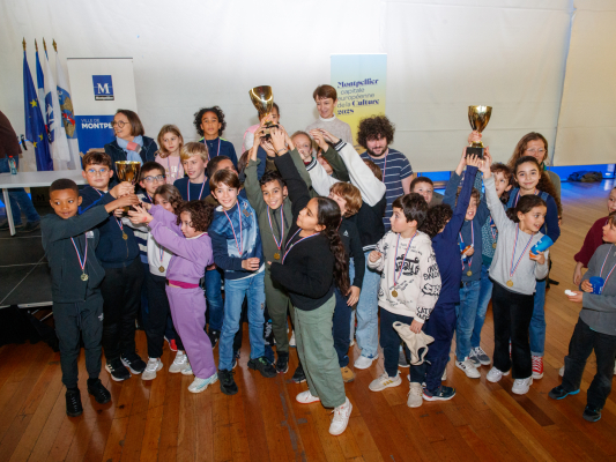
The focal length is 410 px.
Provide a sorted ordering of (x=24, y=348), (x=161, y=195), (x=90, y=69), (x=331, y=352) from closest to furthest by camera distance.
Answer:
1. (x=331, y=352)
2. (x=161, y=195)
3. (x=24, y=348)
4. (x=90, y=69)

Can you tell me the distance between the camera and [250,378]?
117 inches

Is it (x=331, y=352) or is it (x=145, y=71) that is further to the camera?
(x=145, y=71)

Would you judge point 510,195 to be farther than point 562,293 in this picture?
No

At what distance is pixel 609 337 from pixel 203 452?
2.39 metres

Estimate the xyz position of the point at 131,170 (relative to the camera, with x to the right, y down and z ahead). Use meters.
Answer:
(-1.11, -0.38, 2.62)

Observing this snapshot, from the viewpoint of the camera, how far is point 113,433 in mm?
2498

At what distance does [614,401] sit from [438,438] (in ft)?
4.10

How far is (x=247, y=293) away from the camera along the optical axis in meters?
2.82

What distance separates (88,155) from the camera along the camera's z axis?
8.99ft

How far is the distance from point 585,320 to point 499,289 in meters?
0.49

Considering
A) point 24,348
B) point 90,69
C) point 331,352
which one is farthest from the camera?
point 90,69

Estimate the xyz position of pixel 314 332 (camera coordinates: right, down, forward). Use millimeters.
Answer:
(41, 569, 2315)

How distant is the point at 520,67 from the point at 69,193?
280 inches

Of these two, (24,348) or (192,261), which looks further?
(24,348)

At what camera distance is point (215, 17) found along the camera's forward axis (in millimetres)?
5902

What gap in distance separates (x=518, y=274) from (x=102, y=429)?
2.73m

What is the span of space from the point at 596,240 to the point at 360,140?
1837mm

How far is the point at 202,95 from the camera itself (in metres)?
6.15

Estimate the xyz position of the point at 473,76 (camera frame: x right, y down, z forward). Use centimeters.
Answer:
(275, -256, 673)

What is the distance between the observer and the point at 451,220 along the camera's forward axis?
8.35 ft

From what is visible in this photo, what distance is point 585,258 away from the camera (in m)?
2.76

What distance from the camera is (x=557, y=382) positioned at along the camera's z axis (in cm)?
278
